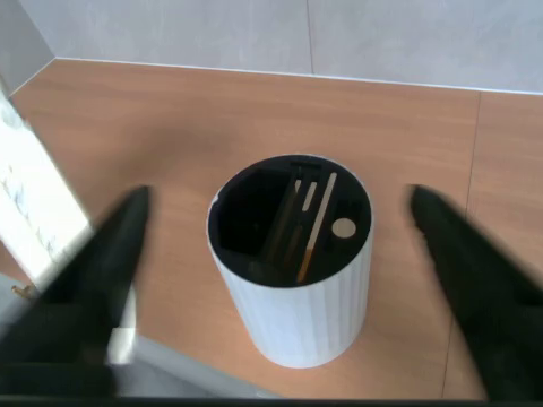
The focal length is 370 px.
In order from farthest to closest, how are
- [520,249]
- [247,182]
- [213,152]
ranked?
[213,152] > [520,249] > [247,182]

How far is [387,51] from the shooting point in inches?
25.95

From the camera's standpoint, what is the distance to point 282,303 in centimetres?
31.0

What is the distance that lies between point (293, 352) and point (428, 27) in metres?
0.537

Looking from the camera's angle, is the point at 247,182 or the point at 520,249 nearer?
the point at 247,182

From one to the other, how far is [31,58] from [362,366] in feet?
3.459

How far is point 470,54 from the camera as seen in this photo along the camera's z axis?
1.993 feet

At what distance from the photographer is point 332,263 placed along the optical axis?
11.74 inches

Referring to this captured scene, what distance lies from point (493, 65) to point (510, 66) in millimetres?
23

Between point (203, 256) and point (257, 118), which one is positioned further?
point (257, 118)

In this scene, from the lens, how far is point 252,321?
0.365m

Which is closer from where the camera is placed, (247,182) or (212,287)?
(247,182)

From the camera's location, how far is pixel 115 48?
918mm

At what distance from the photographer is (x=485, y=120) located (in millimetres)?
618

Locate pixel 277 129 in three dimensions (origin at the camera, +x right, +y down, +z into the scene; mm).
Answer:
(10, -144, 720)

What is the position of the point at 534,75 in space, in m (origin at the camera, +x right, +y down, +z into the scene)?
(0.410, -0.201, 0.593)

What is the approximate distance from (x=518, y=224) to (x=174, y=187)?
0.543 meters

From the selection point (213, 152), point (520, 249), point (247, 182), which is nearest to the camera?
point (247, 182)

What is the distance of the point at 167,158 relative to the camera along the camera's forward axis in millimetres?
738

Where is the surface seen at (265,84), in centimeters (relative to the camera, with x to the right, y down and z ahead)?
(-1.5, -25.8, 79.9)

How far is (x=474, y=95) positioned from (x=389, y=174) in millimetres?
211

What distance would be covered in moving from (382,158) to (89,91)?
75.4 cm

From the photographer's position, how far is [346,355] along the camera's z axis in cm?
43.4
